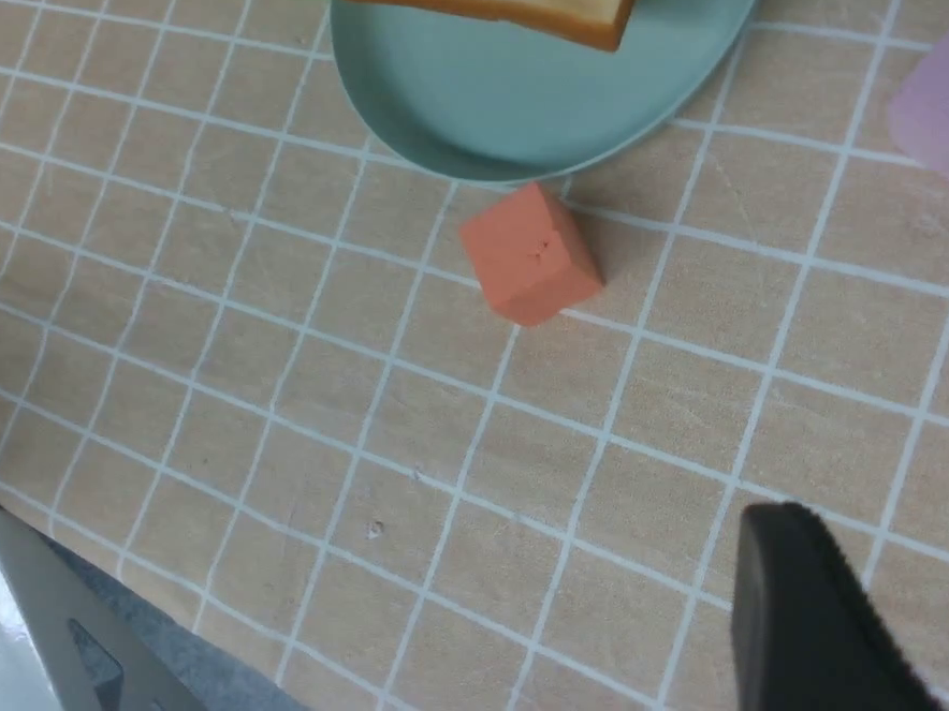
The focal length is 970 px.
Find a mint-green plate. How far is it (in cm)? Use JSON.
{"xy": [492, 101], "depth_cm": 39.6}
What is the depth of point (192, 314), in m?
0.444
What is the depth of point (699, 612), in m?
0.325
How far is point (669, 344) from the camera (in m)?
0.347
